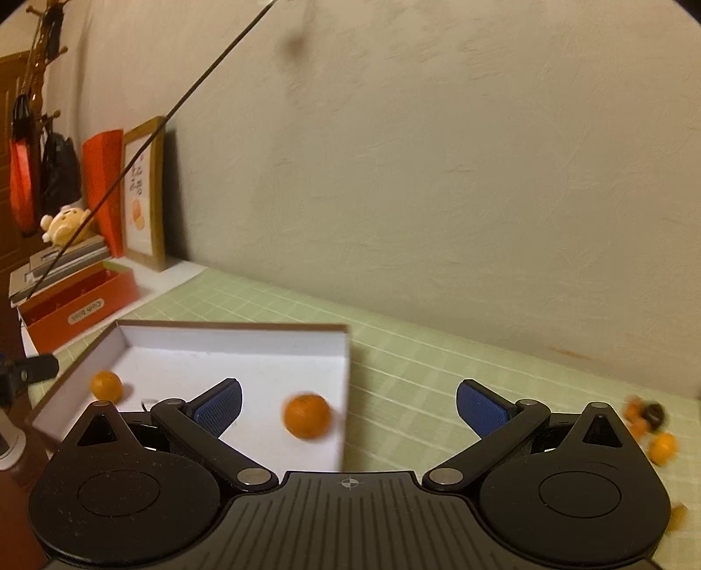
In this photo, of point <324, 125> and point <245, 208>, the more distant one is point <245, 208>.
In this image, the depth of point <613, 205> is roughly 10 in.
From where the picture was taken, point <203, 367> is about 14 in away.
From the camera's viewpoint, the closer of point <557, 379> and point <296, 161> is point <557, 379>.
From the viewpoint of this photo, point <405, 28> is 11 in away.
